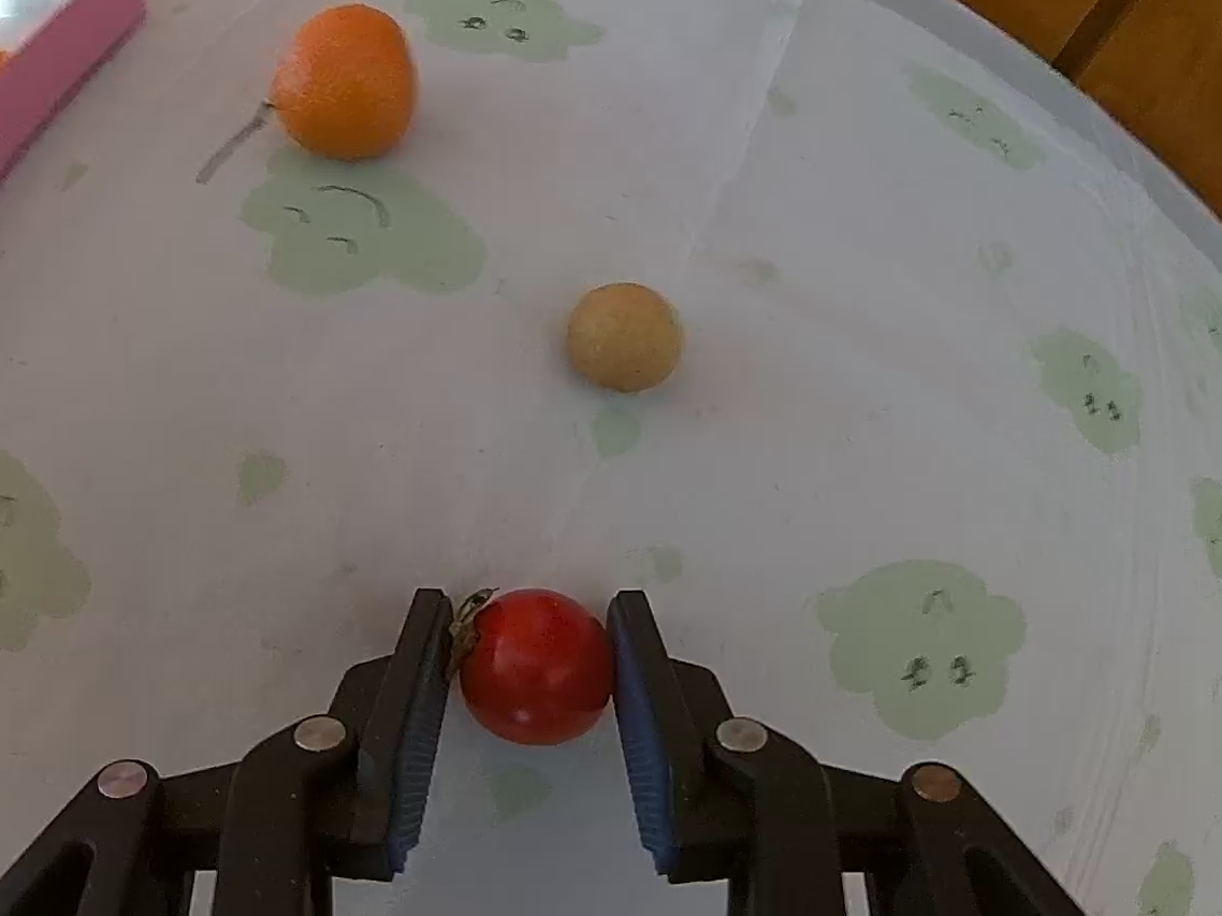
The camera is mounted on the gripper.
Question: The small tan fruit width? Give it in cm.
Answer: 2.6 centimetres.

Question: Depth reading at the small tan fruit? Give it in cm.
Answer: 13.6 centimetres.

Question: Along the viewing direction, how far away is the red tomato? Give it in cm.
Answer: 10.7 centimetres.

